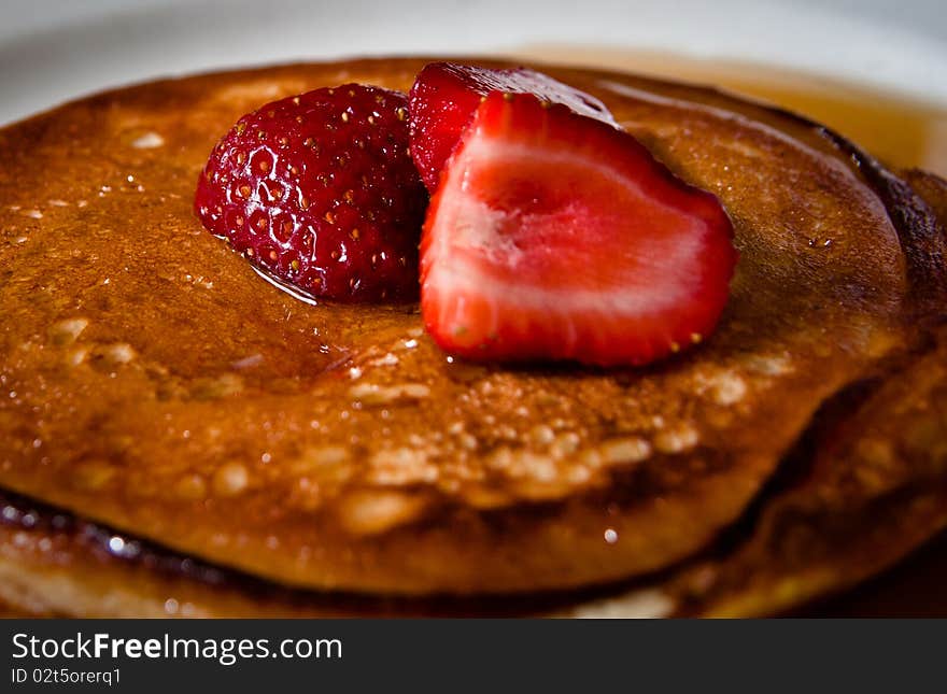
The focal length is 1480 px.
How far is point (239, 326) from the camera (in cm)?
16.8
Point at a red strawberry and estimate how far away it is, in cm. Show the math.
Pixel: (567, 243)
Edges: (429, 209), (726, 284)
Size in pixels = √((726 - 429)² + (284 - 209)²) = 306 px
Real size ≈ 3.2 cm
Distance = focal length · real size / size in pixels = 1480 · 3.2 / 306 = 15.5 cm
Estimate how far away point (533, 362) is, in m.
0.160
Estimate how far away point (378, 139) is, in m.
0.173
